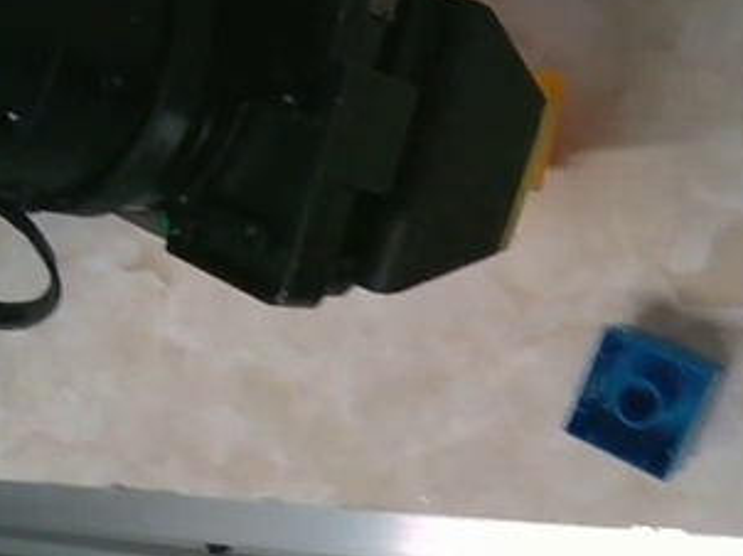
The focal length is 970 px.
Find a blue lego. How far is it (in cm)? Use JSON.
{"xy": [645, 397], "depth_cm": 25.8}
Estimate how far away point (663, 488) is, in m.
0.278
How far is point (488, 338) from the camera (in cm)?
29.7
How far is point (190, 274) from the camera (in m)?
0.345
